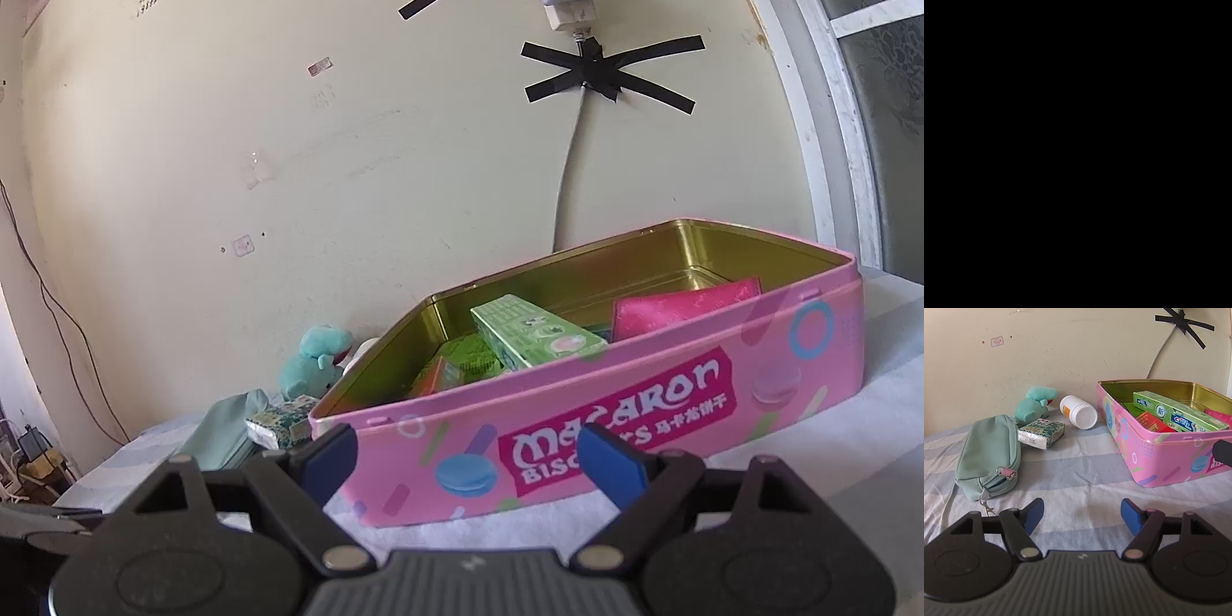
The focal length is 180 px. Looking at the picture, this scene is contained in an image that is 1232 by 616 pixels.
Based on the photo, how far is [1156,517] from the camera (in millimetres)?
89

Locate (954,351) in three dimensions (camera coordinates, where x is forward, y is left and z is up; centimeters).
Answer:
(32.2, 33.8, 29.9)

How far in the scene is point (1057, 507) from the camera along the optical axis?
0.625ft

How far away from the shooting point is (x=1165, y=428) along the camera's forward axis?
0.213m

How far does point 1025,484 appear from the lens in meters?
0.225

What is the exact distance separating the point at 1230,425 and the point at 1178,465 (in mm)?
184

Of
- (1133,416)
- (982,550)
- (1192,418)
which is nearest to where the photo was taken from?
(982,550)

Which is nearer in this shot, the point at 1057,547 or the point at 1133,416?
the point at 1057,547

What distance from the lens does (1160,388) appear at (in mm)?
418

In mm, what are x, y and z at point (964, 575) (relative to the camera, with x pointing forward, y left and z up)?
(43, 40, -40)

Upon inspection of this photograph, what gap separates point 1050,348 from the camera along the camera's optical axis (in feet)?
1.206

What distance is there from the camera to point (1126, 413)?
0.689 feet

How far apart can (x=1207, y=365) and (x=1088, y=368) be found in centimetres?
40.4

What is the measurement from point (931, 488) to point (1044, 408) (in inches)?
11.47

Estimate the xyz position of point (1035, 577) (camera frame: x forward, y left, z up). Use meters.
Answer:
(0.049, 0.014, -0.039)

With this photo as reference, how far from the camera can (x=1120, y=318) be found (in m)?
0.326

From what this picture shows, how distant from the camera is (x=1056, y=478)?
22.9 cm

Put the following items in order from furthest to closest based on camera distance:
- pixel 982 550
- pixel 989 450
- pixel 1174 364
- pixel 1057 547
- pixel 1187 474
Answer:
pixel 1174 364 → pixel 989 450 → pixel 1187 474 → pixel 1057 547 → pixel 982 550

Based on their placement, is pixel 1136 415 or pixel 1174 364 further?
pixel 1174 364

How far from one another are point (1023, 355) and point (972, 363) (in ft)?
0.482

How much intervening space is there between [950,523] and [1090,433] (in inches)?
10.60

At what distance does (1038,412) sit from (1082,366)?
0.172 meters

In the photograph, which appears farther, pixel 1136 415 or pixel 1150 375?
pixel 1150 375
